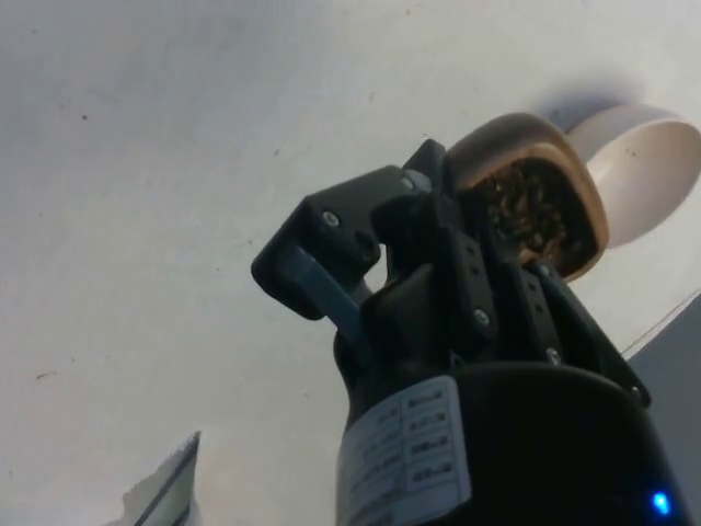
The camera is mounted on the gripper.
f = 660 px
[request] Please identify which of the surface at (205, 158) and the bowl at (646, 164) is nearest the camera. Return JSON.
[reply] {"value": "surface at (205, 158)"}
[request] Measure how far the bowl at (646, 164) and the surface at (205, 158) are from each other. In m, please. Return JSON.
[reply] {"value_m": 0.337}
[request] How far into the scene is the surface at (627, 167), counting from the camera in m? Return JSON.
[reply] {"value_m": 0.529}
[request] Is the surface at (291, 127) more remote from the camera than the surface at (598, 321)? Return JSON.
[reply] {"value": false}
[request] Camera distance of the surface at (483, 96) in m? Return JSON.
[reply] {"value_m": 0.454}
